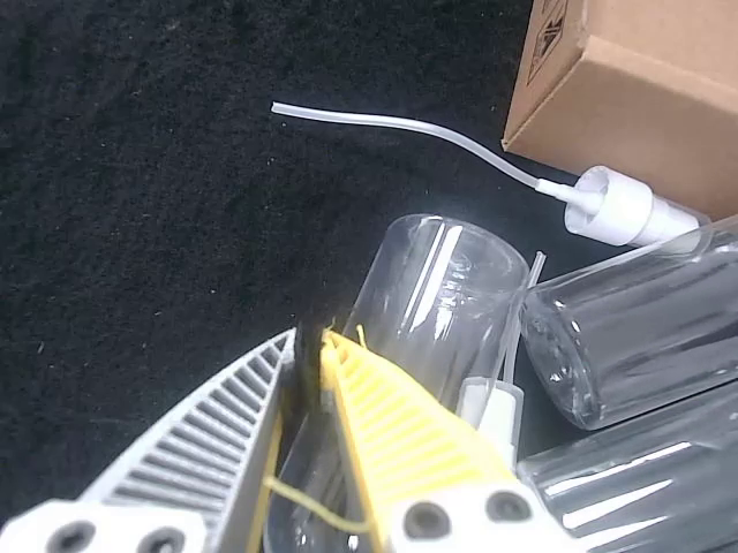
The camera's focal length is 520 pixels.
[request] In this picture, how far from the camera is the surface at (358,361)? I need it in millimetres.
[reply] 124 mm.
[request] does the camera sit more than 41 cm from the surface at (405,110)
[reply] No.
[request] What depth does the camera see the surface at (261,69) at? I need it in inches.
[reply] 7.9 in.
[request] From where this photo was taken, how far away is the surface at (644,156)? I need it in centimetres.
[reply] 16.8 cm.
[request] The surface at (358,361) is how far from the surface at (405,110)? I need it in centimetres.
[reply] 11.7 cm.
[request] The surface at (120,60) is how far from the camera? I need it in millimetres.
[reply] 198 mm.
